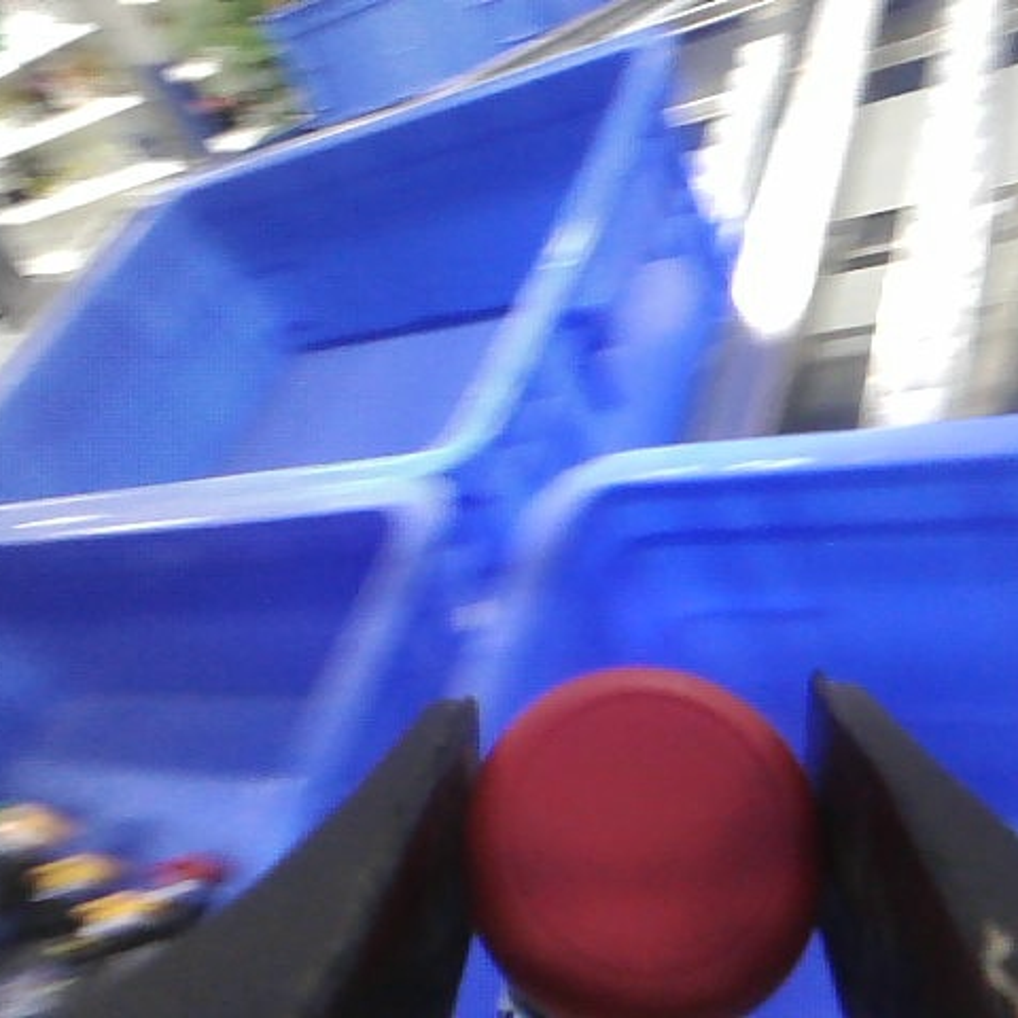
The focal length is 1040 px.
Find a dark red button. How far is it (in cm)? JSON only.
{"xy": [645, 826], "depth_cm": 9.7}
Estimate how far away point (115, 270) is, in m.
0.728
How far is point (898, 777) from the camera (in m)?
0.091
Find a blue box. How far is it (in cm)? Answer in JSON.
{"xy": [467, 287], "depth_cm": 74.9}
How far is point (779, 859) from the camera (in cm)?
9.6
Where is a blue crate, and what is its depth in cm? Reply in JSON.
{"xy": [185, 669], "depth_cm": 59.2}
